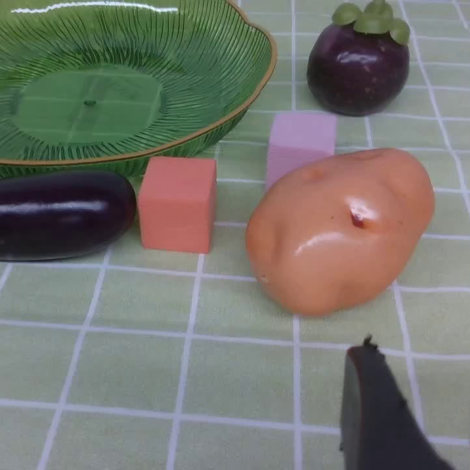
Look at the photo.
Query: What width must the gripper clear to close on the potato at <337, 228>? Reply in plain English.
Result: The width of the potato at <337, 228> is 8.4cm.
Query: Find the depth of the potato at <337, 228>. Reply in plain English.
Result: The range from the camera to the potato at <337, 228> is 22.9cm.
